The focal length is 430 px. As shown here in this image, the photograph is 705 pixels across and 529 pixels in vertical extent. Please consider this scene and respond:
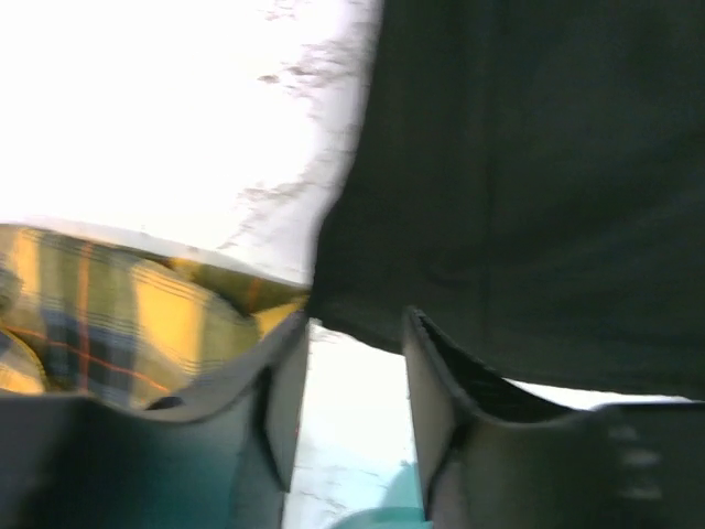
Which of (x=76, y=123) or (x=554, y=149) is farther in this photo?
(x=76, y=123)

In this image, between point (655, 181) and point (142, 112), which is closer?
point (655, 181)

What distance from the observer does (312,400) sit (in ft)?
0.960

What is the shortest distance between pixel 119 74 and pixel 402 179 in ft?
0.594

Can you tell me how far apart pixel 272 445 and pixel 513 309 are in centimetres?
17.2

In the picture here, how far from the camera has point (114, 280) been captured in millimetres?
263

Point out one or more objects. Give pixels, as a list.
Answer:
- black hem [507,369]

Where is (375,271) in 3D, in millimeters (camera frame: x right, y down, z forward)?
(9, 3, 238)

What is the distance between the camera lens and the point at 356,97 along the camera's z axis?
0.223m

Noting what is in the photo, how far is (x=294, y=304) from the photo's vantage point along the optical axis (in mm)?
254

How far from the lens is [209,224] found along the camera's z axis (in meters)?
0.269

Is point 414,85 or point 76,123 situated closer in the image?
point 414,85

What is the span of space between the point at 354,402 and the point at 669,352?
180 mm

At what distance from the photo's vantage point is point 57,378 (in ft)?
0.964

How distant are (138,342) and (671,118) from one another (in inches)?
12.18

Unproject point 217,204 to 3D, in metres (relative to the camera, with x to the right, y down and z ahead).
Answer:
(-0.086, -0.038, 0.264)

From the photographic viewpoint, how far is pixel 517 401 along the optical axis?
7.4 cm

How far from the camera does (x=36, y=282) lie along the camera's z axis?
28.2 centimetres
